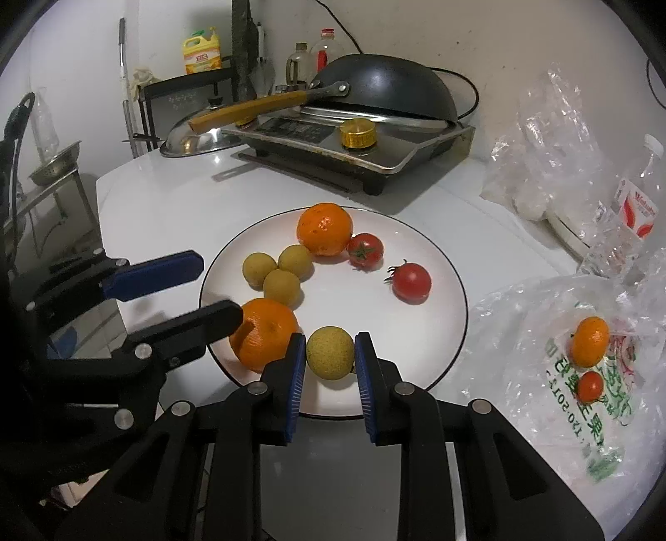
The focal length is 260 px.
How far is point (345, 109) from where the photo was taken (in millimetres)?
326

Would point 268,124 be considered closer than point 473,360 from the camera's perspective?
No

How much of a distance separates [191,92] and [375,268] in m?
1.137

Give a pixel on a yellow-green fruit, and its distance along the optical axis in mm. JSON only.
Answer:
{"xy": [330, 353], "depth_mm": 111}

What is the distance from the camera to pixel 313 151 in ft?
0.890

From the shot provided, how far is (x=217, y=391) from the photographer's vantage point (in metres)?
0.134

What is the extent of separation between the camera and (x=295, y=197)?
0.301 m

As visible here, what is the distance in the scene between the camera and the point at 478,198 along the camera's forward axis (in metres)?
0.336

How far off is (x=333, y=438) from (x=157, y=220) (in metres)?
0.309

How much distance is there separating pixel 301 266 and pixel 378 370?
0.108 m

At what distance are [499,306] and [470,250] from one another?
3.41 inches

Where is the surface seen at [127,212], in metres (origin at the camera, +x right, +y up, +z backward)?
(-0.304, 0.091, -0.291)

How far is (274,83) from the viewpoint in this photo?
76.8 centimetres

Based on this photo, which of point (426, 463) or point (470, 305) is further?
point (470, 305)

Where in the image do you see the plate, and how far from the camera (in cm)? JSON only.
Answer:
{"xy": [441, 333], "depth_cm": 14.9}

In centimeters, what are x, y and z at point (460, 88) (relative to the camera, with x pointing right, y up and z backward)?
(30.8, 43.2, -42.9)

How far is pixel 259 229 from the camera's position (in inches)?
8.01

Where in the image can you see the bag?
(540, 375)

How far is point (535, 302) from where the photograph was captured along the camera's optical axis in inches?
5.01

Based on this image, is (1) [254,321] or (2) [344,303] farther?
(2) [344,303]
